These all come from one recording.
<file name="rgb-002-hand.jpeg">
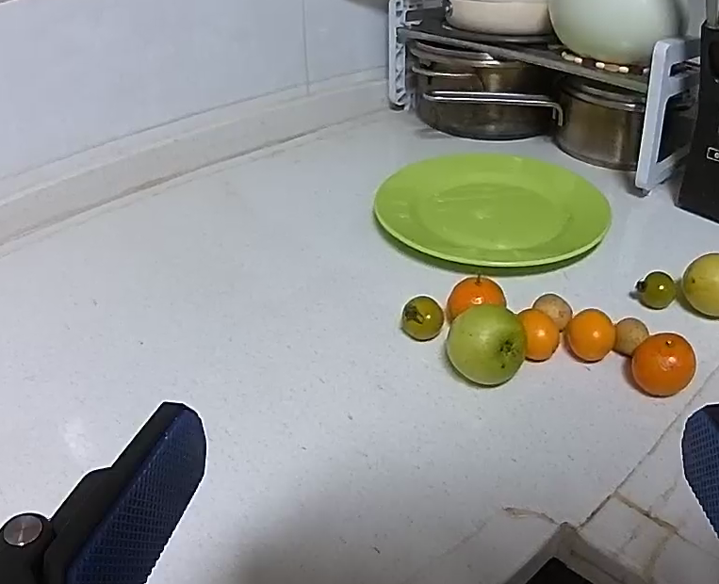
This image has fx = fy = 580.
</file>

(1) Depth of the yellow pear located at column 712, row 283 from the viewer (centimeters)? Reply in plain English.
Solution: 37.3 cm, roughly.
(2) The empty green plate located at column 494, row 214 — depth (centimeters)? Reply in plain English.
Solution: Looks like 54.2 cm.
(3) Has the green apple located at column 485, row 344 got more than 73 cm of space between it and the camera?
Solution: Nope.
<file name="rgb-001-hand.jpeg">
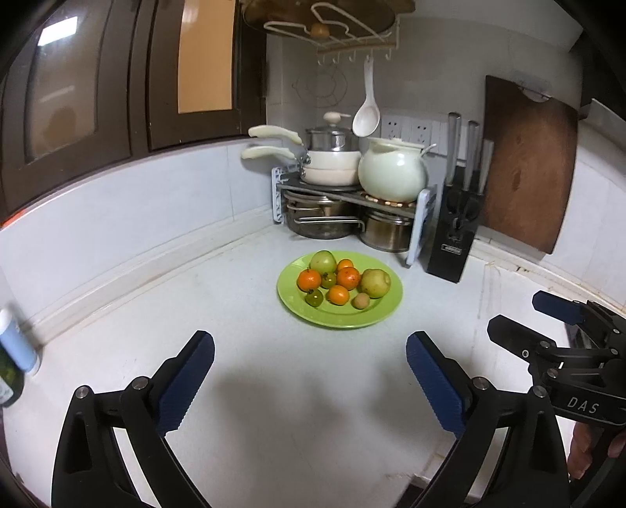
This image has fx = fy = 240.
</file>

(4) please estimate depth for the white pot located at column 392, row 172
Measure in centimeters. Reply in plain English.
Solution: Estimated at 42.7 cm.
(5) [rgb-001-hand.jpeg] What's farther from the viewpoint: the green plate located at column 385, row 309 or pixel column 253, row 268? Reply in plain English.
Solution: Pixel column 253, row 268, by depth.
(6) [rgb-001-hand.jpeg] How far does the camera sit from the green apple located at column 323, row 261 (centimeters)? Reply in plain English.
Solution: Close to 43.9 cm.
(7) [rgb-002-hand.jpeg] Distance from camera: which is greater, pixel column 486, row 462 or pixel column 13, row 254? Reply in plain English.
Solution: It's pixel column 13, row 254.
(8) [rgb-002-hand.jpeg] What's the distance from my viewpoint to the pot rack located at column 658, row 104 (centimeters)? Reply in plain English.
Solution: Somewhere near 48.9 cm.
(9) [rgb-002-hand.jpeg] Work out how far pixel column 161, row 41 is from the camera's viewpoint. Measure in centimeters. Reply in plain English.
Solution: The depth is 59.5 cm.
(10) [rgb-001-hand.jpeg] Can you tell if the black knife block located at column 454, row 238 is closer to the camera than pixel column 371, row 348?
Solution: Nope.
